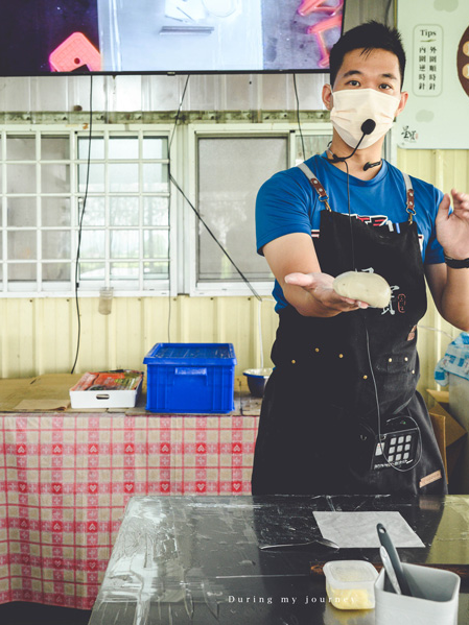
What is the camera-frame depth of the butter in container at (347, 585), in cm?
92.9
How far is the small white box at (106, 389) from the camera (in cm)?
277.9
